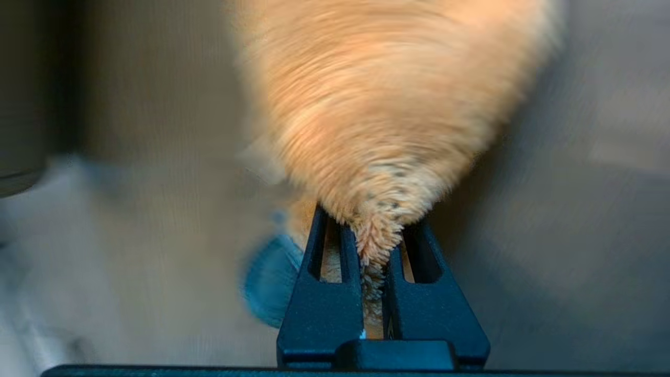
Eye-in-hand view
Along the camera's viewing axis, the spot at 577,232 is 4.6 inches out.
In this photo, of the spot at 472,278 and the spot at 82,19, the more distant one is the spot at 82,19.
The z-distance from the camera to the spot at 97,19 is 10.0 inches.
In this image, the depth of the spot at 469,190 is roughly 5.3 inches.
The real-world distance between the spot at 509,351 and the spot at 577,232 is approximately 2.4 inches.
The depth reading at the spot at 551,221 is 4.7 inches.
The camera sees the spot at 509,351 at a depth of 5.6 inches.
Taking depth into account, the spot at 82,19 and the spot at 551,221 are 13.5 inches apart.
